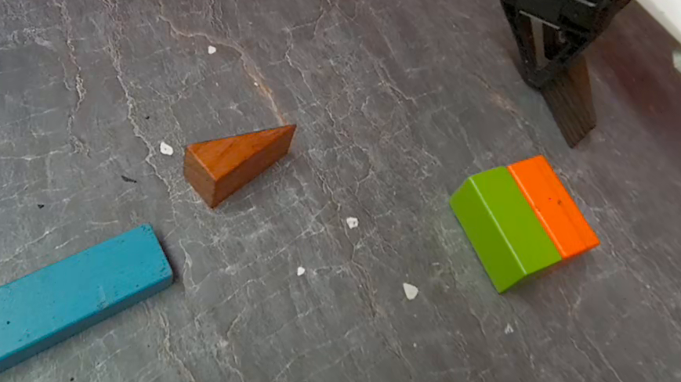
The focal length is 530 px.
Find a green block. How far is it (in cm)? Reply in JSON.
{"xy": [512, 243], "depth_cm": 29.4}
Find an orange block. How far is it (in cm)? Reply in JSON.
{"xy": [569, 229], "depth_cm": 30.7}
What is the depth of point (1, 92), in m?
0.301
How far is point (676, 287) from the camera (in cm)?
34.2
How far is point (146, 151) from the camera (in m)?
0.304
